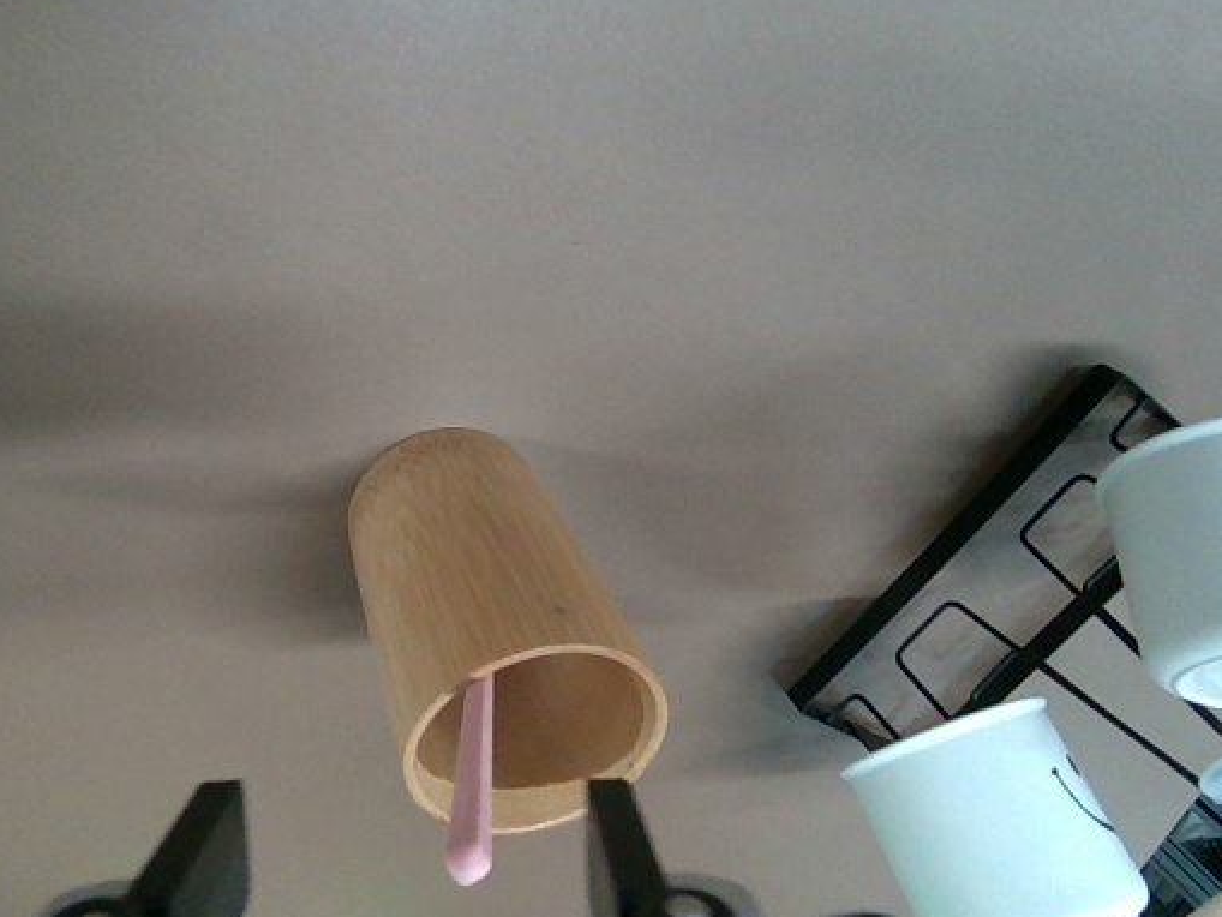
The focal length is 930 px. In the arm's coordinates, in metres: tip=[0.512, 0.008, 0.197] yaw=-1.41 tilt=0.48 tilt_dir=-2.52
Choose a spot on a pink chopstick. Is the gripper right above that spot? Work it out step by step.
Pink chopstick: at (474, 783)
Going straight down, the gripper lands at: (313, 359)
Gap right in the picture: about 0.016 m
Gap up in the picture: about -0.024 m
Picture right, in the arm's axes = (cos(yaw), sin(yaw)) = (cos(-1.41), sin(-1.41)) = (0.160, -0.987)
Picture up, in the arm's axes = (-sin(yaw), cos(yaw)) = (0.987, 0.160)
Move = gap right * picture right + gap up * picture up = 0.016 * (0.160, -0.987) + (-0.024) * (0.987, 0.160) = (-0.021, -0.020) m
New position = tip + move = (0.512, 0.008) + (-0.021, -0.020) = (0.491, -0.012) m
Length of the move = sqrt((-0.021)^2 + (-0.020)^2) = 0.029 m
Lined up (within 0.02 m)? 0.029 >= 0.02, so no
